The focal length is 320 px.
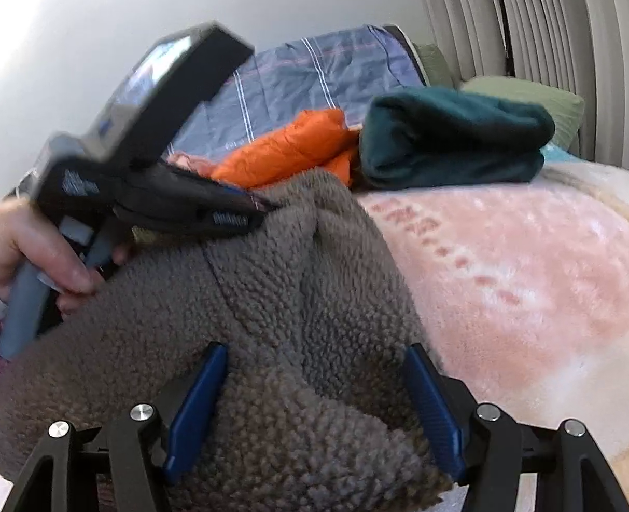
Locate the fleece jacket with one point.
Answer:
[303,304]

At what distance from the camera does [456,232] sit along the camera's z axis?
0.259m

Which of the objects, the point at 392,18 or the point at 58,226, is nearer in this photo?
the point at 58,226

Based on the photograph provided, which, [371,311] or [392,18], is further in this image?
[392,18]

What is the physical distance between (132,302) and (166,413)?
0.220 ft

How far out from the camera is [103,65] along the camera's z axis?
3.492 ft

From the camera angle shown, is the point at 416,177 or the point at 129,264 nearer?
the point at 129,264

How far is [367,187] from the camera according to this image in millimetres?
405

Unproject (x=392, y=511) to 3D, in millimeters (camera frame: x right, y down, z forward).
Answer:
(23, 74, 69)

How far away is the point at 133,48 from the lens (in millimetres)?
1061

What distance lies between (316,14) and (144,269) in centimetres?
145.2

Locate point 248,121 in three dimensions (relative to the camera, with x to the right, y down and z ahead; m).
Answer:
(-0.250, -0.508, 1.118)

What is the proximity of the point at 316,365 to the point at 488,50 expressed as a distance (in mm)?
1403

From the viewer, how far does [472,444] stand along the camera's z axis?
65 mm

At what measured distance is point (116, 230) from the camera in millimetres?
144

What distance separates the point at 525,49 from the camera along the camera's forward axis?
0.760 m

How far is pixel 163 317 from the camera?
0.390ft
